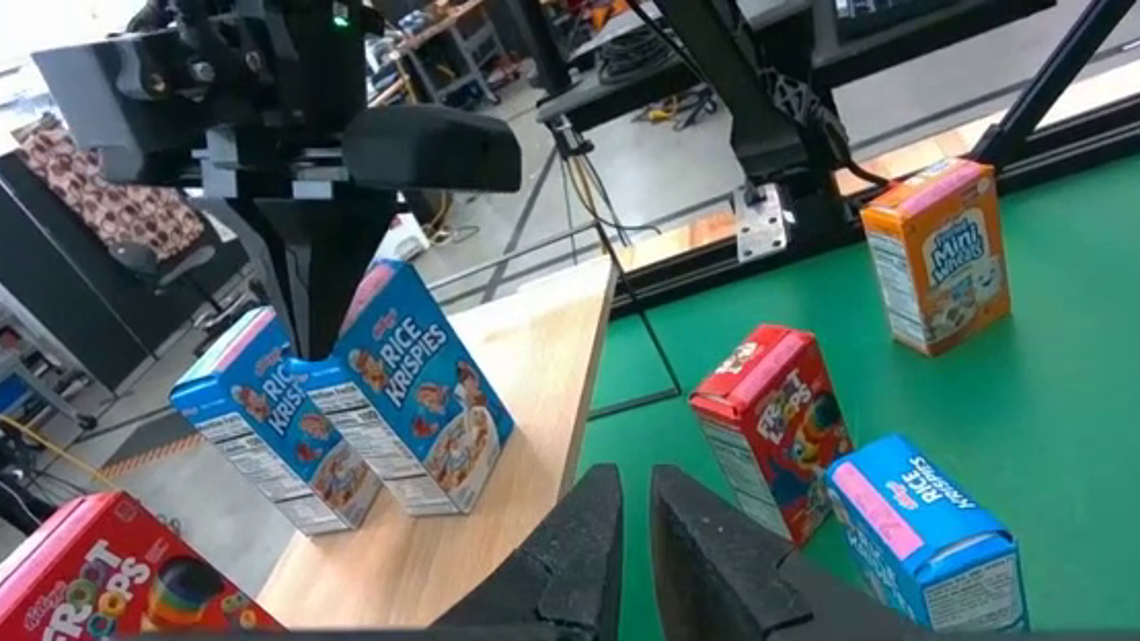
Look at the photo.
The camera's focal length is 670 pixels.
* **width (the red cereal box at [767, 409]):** 8.1 cm
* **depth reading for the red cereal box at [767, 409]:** 37.4 cm
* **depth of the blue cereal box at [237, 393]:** 34.5 cm
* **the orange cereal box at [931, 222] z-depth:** 44.1 cm
